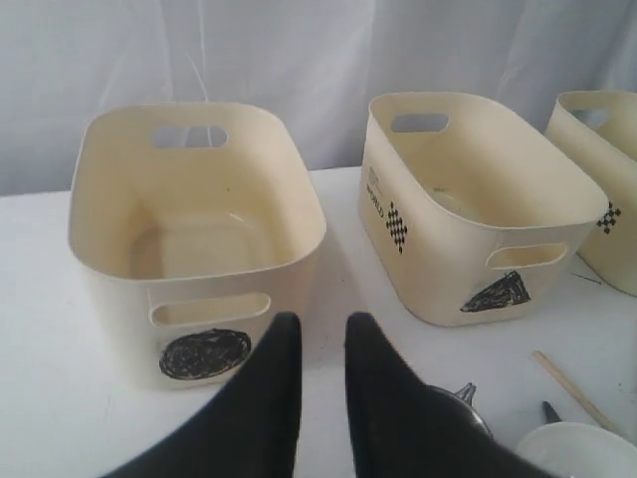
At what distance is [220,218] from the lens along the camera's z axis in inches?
22.66

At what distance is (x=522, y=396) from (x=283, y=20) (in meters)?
0.474

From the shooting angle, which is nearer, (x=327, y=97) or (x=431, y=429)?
(x=431, y=429)

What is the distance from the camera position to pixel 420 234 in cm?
42.9

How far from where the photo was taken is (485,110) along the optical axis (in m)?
0.559

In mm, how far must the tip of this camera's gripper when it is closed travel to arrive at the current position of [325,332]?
358

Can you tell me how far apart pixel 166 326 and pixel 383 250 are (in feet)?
0.828

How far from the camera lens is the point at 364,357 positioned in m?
0.093

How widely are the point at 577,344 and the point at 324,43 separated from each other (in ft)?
1.452

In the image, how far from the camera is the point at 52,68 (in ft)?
1.789

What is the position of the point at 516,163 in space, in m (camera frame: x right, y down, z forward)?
(0.218, -0.058, 0.540)

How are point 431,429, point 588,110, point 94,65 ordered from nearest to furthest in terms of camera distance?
point 431,429 → point 94,65 → point 588,110

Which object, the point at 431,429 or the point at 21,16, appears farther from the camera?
the point at 21,16

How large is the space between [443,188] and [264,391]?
1.840 feet

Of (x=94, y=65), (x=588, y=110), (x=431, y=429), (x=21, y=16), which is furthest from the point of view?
(x=588, y=110)

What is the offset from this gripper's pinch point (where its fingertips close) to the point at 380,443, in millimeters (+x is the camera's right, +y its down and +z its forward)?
(7, 0, -51)

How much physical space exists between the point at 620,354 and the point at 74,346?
50.7cm

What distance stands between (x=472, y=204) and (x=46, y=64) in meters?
0.515

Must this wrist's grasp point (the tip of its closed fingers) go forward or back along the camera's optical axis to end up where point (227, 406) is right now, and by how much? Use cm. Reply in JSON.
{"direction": "back", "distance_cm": 4.3}

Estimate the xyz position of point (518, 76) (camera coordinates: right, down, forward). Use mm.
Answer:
(300, -210, 737)

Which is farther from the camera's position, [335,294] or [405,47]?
[405,47]

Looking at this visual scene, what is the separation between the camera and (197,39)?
0.570 meters

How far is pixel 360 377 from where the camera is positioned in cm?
9.0

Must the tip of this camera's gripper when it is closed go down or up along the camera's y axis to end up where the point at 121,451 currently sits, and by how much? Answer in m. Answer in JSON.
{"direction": "down", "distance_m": 0.138}

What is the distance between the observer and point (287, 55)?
2.016ft

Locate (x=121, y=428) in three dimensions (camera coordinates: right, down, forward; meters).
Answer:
(-0.147, 0.159, 0.373)

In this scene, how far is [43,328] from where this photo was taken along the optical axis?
436mm
